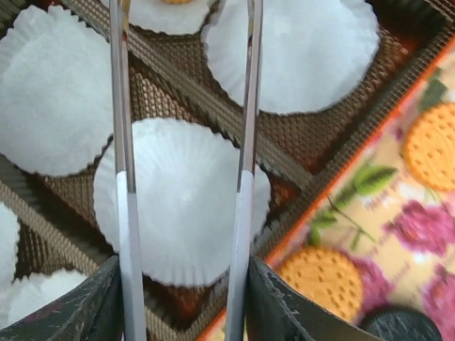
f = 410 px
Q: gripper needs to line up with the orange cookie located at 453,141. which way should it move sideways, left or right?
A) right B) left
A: A) right
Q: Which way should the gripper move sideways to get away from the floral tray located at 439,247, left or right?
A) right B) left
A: B) left
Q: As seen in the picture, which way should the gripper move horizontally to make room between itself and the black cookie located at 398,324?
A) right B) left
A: B) left
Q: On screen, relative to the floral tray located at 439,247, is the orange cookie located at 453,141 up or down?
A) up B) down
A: A) up
